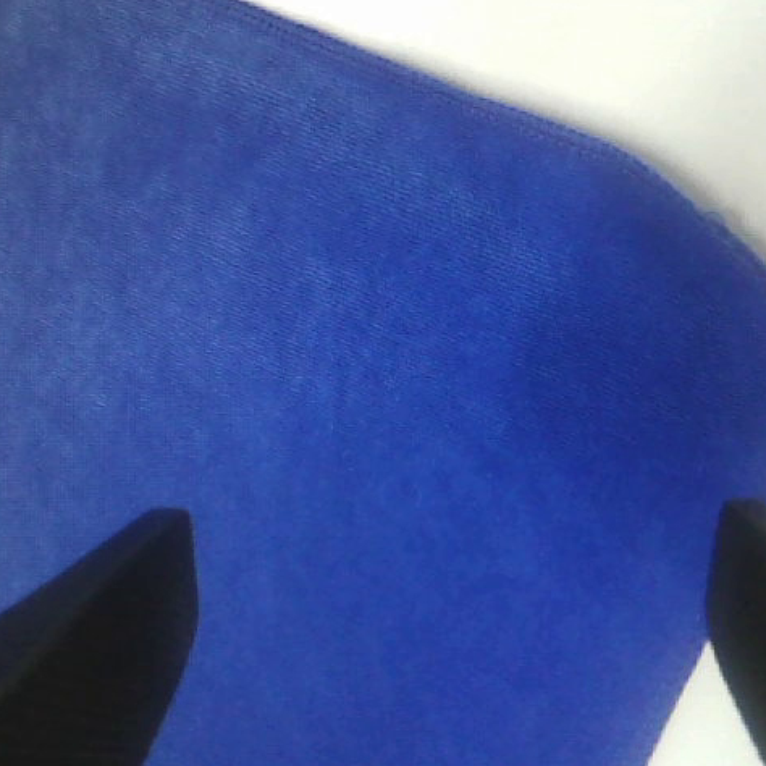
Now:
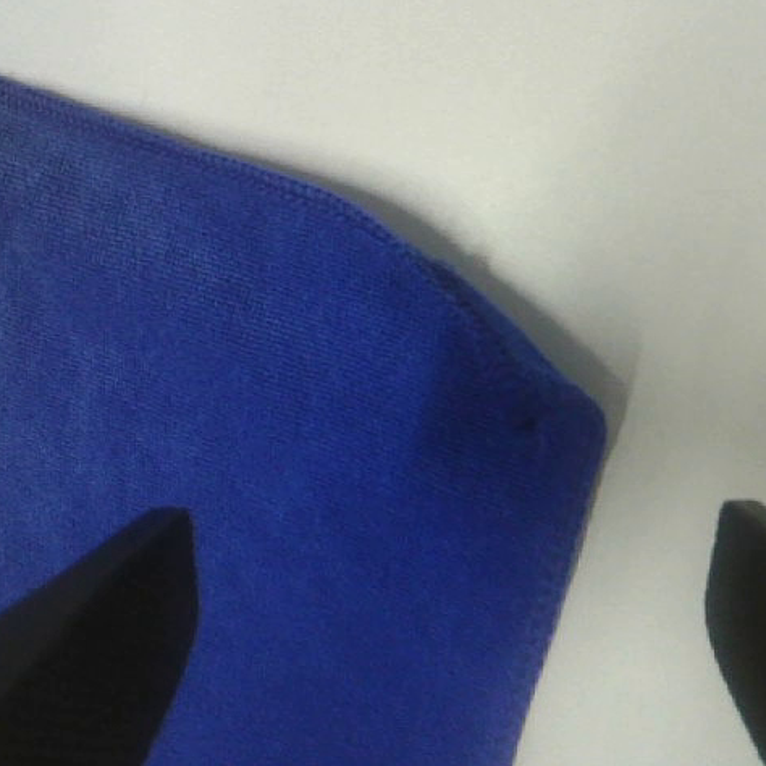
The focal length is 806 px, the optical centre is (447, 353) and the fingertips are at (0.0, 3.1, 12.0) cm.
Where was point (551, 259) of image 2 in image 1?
out of view
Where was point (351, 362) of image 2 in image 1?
[592, 298]
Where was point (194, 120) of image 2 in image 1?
[462, 68]
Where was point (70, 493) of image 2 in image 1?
[285, 400]
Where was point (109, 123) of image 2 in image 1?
[382, 63]
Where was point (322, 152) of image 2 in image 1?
[596, 110]
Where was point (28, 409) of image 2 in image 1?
[253, 321]
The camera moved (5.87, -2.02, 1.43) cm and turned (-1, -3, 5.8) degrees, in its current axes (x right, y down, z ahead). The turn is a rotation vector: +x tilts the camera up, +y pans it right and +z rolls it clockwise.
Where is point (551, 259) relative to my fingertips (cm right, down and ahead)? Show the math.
Match in image 1: out of view, so can't triangulate
Depth ≈ 14.9 cm
Right of the camera = (x − centre x) × depth ÷ focal length = (551 − 447) × 14.9 ÷ 806 = 1.9 cm
Down from the camera = (y − centre y) × depth ÷ focal length = (259 − 353) × 14.9 ÷ 806 = -1.7 cm
Offset = (right, down, depth) − fingertips = (1.9, -1.7, 14.9) − (0.0, 3.1, 12.0) = (1.9, -4.8, 2.9) cm
Is that point where the fingertips would close? no
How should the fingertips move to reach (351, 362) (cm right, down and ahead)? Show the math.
Match in image 1: (592, 298)
Lens distortion: small
Corrected for the turn = (592, 298) rotated by (1, 3, -5.8) degrees = (629, 266)
Shift in x = 629 − 351 = 278 px
Pixels from centre = 629 − 447 = 182 px
Depth = (focal length × move right − pixels from centre × move ahead) ÷ shift = (806 × 5.87 − 182 × 1.43) ÷ 278 = (4731.22 − 260.26) ÷ 278 = 4470.96 ÷ 278 = 16.1 cm
Right of the camera = (x − centre x) × depth ÷ focal length = (351 − 447) × 16.1 ÷ 806 = -1.9 cm
Down from the camera = (y − centre y) × depth ÷ focal length = (362 − 353) × 16.1 ÷ 806 = 0.2 cm
Offset = (right, down, depth) − fingertips = (-1.9, 0.2, 16.1) − (0.0, 3.1, 12.0) = (-1.9, -2.9, 4.1) cm
Is that point where the fingertips would close? no
